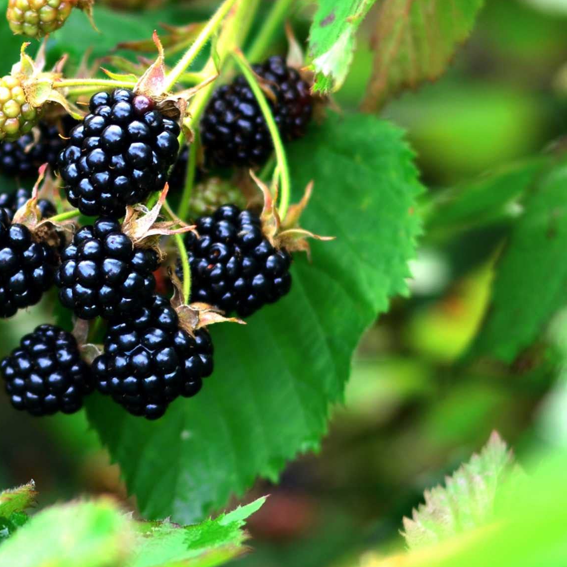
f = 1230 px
Operator: Looking at the ripe black blackberry at pixel (118, 154), how wide is it?
Robot: Approximately 2.1 cm
Operator: What's your best estimate of how long the fruit stem at pixel (271, 131) is?
Robot: Approximately 3.2 cm
Operator: Find the depth of the green leaf at pixel (284, 336).
Robot: Approximately 24.9 cm
